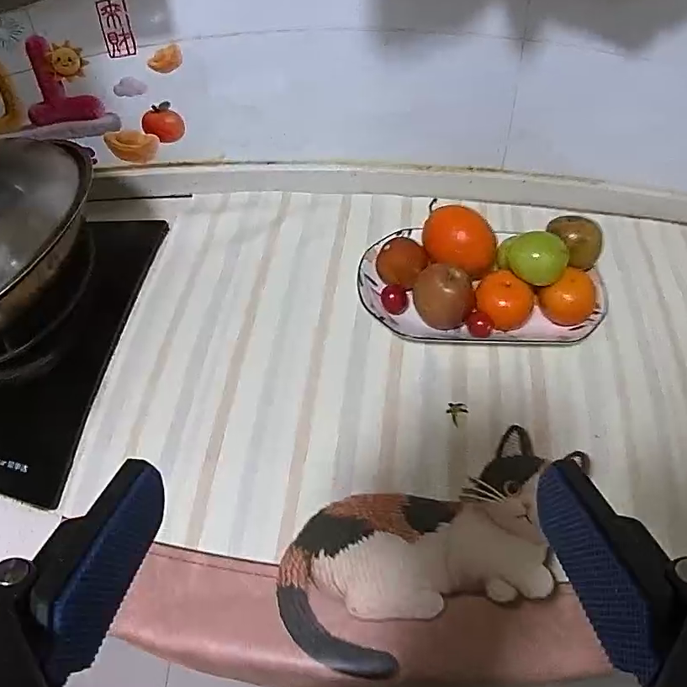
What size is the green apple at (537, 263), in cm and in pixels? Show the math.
True size: about 5.3 cm
Opposite edges: (537, 231), (537, 286)
Apparent size = 286 - 231 = 55 px
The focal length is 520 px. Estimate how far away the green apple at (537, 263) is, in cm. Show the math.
Depth = focal length * true size / apparent size = 520 * 5.3 / 55 = 50.1 cm
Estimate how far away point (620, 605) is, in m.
0.071
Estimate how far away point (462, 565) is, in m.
0.381
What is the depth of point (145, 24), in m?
0.494
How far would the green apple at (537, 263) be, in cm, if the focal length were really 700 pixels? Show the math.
Depth = focal length * true size / apparent size = 700 * 5.3 / 55 = 67.5 cm
